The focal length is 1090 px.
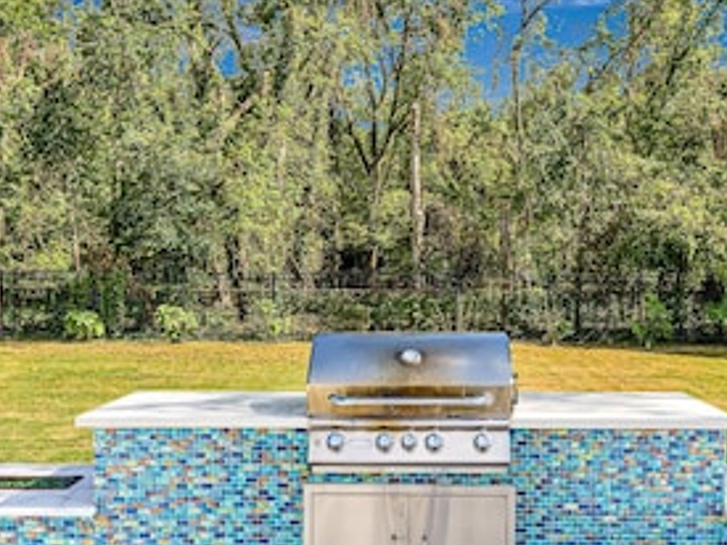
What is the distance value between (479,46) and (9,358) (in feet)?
29.5

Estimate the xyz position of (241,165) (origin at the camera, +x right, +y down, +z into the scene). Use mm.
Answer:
(-1755, -1543, 16099)

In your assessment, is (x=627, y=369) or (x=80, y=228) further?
(x=80, y=228)

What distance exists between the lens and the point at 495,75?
17.6 meters

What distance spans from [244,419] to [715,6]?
51.1 ft

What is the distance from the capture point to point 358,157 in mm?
18125

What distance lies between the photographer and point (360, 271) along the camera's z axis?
16968mm

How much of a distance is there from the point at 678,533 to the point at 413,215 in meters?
13.3

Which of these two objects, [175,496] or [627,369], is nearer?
[175,496]

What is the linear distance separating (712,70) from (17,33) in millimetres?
10958

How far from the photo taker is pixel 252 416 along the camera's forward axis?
418 cm

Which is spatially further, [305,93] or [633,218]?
[305,93]

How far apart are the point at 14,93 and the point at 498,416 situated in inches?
547

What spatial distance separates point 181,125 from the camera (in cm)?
1577

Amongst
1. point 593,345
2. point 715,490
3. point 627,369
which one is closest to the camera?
point 715,490

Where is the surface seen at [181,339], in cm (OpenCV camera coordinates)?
(-249, 94, 1510)

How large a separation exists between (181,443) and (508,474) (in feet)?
4.10

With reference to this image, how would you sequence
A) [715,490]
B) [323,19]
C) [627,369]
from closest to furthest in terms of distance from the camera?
[715,490]
[627,369]
[323,19]

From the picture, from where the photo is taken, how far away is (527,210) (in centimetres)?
1560

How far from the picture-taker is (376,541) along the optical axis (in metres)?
4.08

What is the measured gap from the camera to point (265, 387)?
1107cm

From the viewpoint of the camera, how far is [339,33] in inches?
687

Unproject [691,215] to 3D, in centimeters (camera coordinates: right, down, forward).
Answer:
(432, -74, 1427)
